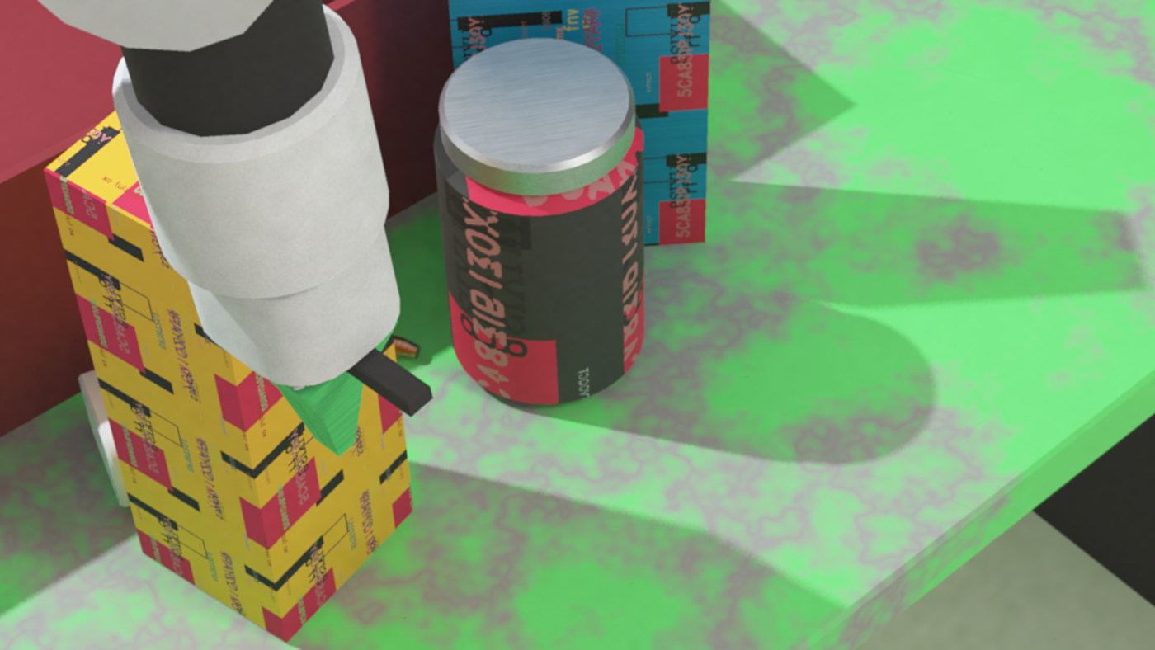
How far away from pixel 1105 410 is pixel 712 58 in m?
0.248

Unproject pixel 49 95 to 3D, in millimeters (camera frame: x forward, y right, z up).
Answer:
(1069, -229, 100)

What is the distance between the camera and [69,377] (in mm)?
950

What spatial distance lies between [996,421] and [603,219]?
178 millimetres

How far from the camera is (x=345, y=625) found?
0.883 metres

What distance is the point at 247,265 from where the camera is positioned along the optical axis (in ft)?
2.017

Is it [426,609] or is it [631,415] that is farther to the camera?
[631,415]

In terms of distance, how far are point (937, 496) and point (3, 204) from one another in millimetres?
356

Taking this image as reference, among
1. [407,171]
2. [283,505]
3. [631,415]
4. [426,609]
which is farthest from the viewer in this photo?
[407,171]

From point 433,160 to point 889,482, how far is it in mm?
236

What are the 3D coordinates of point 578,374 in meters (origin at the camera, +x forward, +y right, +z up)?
(0.932, 0.000, -0.019)

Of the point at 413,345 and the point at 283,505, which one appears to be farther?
the point at 413,345

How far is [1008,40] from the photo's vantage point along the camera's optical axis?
3.553 feet

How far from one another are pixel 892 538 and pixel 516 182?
0.192 m

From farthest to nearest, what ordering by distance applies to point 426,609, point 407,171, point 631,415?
point 407,171 → point 631,415 → point 426,609

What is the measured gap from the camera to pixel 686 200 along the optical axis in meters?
0.985

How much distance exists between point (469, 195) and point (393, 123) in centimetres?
12.3

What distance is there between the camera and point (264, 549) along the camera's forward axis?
83.8 centimetres

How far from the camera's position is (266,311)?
63.4cm

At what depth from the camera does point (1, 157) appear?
1.044 m

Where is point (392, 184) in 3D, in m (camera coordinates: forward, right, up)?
(1.007, -0.076, 0.057)

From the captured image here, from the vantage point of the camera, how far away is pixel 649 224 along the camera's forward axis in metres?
0.994
